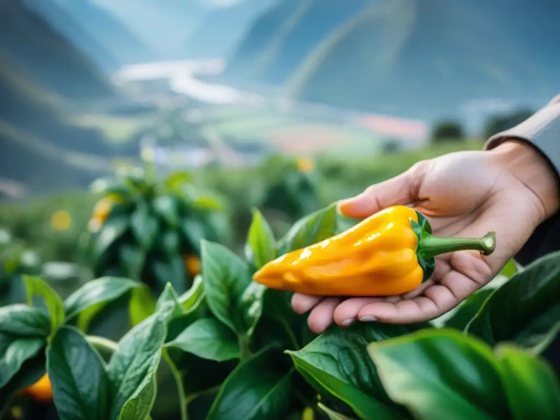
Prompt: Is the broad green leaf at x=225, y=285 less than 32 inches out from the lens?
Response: yep

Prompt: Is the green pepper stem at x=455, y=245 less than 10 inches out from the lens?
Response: nope

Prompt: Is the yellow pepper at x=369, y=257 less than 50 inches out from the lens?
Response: yep

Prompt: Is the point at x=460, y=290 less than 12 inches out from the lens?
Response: nope

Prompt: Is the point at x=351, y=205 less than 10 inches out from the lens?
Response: nope

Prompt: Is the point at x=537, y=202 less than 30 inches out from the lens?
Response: yep

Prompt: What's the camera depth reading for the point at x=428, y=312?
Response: 19.2 inches

